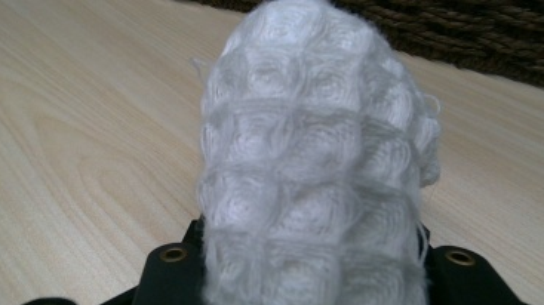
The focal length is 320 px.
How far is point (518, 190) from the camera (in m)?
0.134
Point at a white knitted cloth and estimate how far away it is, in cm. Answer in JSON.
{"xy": [320, 129], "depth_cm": 6.4}
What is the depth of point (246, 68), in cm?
7.0
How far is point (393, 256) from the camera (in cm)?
6.2
